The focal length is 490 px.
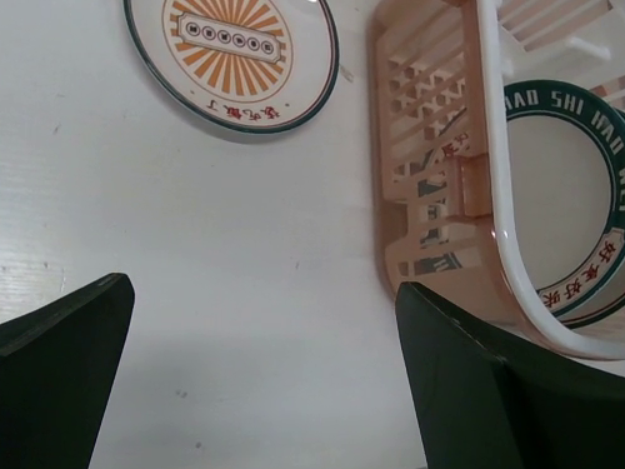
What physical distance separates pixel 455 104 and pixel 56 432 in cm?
35.6

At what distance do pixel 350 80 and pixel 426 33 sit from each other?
95 millimetres

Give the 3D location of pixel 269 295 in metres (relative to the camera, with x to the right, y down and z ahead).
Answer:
(-0.036, 0.051, 0.407)

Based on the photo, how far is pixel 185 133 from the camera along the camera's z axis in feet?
1.27

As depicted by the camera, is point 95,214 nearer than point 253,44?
Yes

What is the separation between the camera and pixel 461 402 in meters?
0.10

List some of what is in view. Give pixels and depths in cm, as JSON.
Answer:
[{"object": "green-rimmed plate", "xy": [581, 195], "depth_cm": 37.4}]

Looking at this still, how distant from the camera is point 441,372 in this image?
0.361 ft

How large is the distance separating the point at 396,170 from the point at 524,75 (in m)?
0.25

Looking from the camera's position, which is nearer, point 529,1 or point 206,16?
point 206,16

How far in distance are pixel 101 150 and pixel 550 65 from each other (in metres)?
0.49

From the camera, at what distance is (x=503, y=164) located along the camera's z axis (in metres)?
0.33

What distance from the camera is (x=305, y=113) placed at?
43.5 cm

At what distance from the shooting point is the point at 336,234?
1.493 ft

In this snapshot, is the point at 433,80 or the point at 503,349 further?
the point at 433,80

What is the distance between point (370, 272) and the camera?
46.9 centimetres

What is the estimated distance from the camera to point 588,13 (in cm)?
55.1

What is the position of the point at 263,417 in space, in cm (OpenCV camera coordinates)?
(-3.9, 14.5, 38.7)
